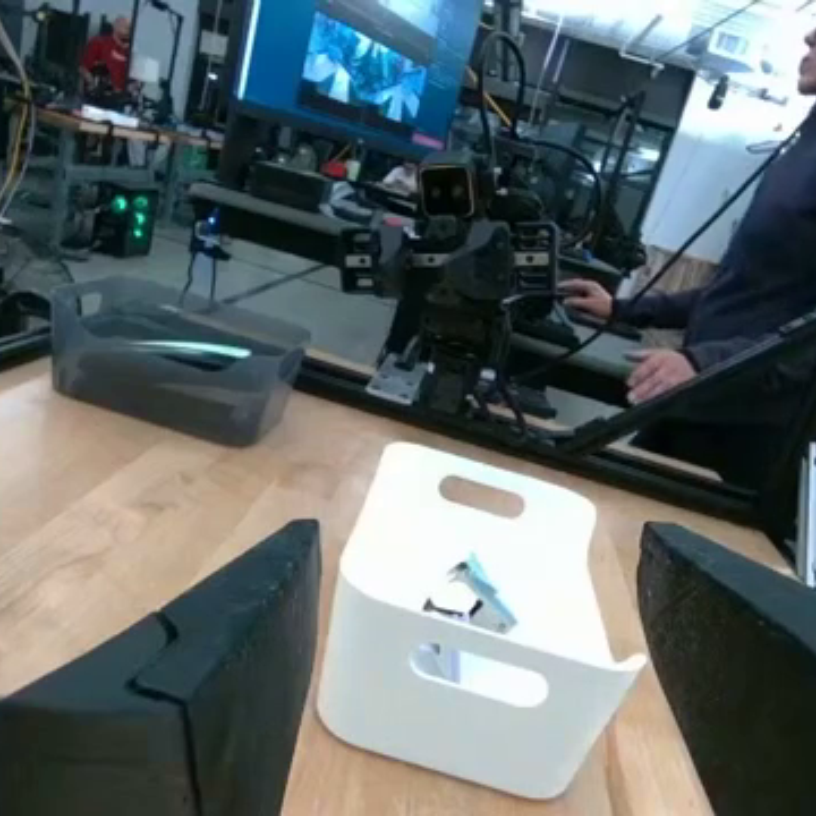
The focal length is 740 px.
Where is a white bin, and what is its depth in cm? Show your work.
Pixel: (504, 728)
Endpoints: (339, 580), (638, 671)
Apparent span = √((638 − 339)² + (671 − 580)²) = 313 px
Real span ≈ 12.9 cm
Distance = focal length × real span / apparent span = 740 × 12.9 / 313 = 30.5 cm
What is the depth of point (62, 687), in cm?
6.1
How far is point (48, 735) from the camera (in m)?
0.041
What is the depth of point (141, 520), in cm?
46.0
